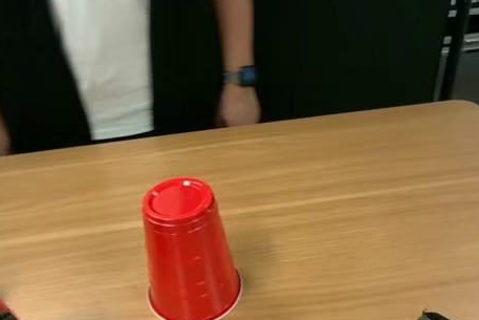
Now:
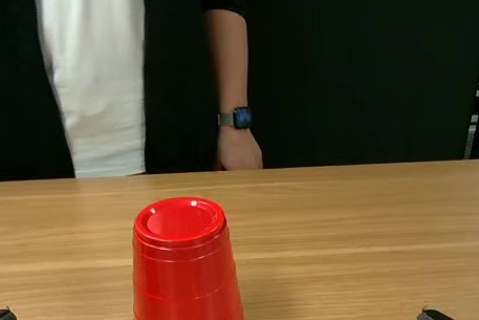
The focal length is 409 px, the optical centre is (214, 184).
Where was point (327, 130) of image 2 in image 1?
[305, 75]
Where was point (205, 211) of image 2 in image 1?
[198, 190]
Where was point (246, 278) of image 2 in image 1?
[236, 231]
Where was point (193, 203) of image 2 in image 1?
[187, 183]
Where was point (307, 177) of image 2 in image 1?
[285, 131]
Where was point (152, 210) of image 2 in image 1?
[155, 193]
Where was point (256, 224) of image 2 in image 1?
[241, 180]
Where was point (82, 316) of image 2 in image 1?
[105, 273]
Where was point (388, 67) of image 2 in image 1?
[361, 9]
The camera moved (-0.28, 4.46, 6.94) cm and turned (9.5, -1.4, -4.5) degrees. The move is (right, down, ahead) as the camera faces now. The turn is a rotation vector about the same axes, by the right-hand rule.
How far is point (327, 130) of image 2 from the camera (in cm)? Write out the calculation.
In image 1: (305, 75)
Lens distortion: small
Corrected for the turn = (305, 75) rotated by (-9.5, 1.4, 4.5) degrees = (318, 152)
Disparity in y = 152 - 130 = 22 px
Pixels from centre = 152 - 184 = -32 px
Depth = (focal length × move down - pixels from centre × move ahead) / disparity = (409 × 4.46 - (-32) × 6.94) / 22 = (1824.14 - (-222.08)) / 22 = 2046.22 / 22 = 93.0 cm
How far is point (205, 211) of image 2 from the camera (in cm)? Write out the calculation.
In image 1: (198, 190)
Lens distortion: small
Corrected for the turn = (198, 190) rotated by (-9.5, 1.4, 4.5) degrees = (205, 258)
Disparity in y = 258 - 211 = 47 px
Pixels from centre = 258 - 184 = 74 px
Depth = (focal length × move down - pixels from centre × move ahead) / disparity = (409 × 4.46 - 74 × 6.94) / 47 = (1824.14 - 513.56) / 47 = 1310.58 / 47 = 27.9 cm
